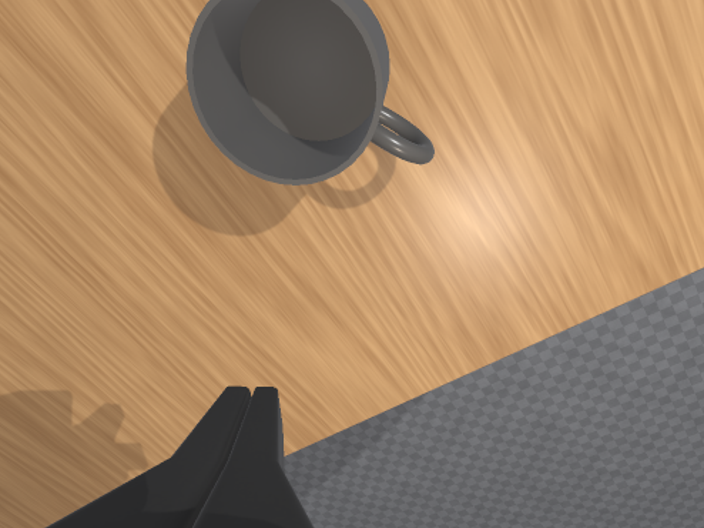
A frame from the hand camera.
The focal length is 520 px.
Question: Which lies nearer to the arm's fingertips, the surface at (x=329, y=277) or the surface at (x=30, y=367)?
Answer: surface at (x=329, y=277)

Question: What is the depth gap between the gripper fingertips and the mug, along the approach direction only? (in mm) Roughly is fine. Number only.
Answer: 256

